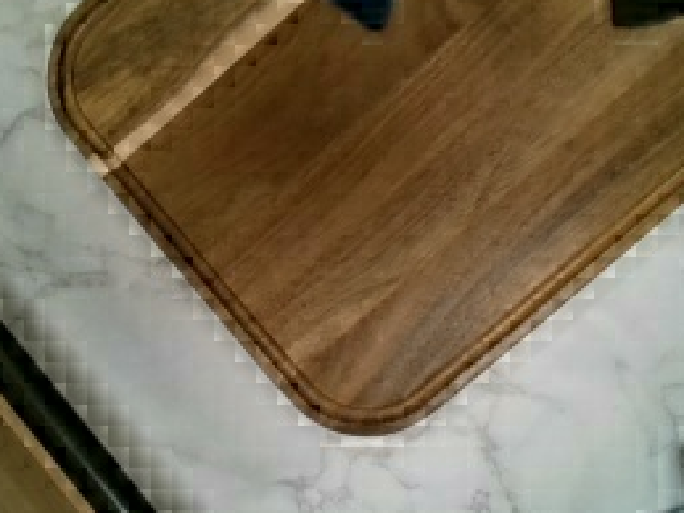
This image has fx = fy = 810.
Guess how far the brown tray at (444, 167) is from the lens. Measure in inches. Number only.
17.8
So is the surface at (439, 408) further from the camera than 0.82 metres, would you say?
No
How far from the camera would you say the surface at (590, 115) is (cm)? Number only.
44.7
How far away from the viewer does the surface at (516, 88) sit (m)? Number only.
0.450
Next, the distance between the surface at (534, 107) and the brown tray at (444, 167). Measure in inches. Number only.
2.4
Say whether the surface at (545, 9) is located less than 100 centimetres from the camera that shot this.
Yes
